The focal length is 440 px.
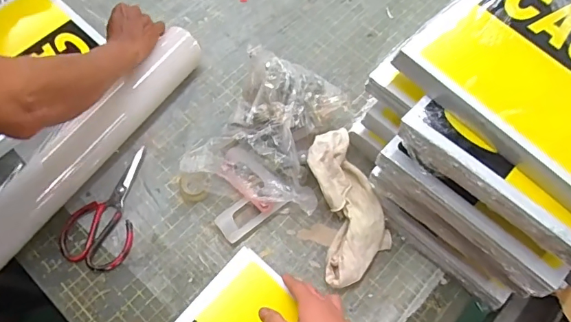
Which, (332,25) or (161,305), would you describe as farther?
(332,25)

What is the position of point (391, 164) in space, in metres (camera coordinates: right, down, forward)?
(0.138, 0.004, 0.588)

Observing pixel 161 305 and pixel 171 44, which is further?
pixel 171 44

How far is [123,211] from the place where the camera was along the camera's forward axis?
0.688m

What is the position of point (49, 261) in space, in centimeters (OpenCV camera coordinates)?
(-35.6, 15.2, 65.0)

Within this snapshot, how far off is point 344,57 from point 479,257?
0.430 metres

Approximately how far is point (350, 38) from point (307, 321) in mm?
558

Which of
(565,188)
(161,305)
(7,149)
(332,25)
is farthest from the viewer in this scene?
(332,25)

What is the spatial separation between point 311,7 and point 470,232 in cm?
55.3

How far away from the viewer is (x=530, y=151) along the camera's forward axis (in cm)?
49.1

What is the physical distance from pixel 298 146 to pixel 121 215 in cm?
30.1

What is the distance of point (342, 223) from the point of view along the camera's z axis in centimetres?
69.7

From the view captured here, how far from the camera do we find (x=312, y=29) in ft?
2.893

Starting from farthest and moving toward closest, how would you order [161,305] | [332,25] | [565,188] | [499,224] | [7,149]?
[332,25], [7,149], [161,305], [499,224], [565,188]

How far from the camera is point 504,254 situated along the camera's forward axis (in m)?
0.546

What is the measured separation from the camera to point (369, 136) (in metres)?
0.691

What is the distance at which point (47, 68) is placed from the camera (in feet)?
1.621

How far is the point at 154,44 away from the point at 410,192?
1.581 ft

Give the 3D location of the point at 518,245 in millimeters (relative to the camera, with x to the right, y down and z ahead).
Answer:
(274, 99, 536)

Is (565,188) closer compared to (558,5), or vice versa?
(565,188)

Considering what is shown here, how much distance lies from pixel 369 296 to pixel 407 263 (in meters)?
0.080

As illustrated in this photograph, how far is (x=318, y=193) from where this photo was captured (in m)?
0.694

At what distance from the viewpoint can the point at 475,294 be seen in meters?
0.665
